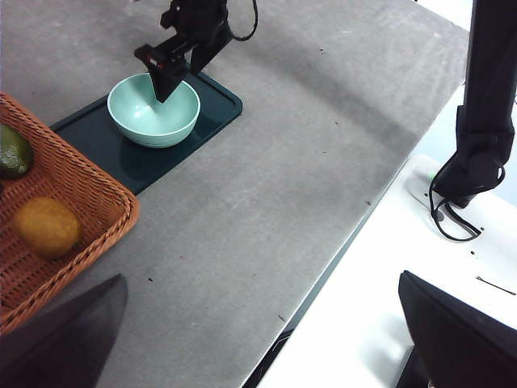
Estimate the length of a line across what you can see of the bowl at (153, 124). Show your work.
Actual size ≈ 11.5 cm
Edges: (108, 101), (195, 120)
Size in the image = √((195 - 108)² + (120 - 101)²) = 89 px
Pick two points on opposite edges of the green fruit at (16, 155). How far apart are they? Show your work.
Actual size ≈ 5.4 cm
Edges: (16, 132), (16, 177)
Size in the image = 177 - 132 = 45 px
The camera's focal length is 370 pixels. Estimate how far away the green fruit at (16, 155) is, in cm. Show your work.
Depth = focal length · actual size / size in the image = 370 · 5.4 / 45 = 44.4 cm
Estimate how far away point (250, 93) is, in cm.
62.9
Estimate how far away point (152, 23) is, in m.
0.688
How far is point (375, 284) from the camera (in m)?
0.471
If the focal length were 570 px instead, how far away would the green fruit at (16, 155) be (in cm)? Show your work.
Depth = focal length · actual size / size in the image = 570 · 5.4 / 45 = 68.4 cm
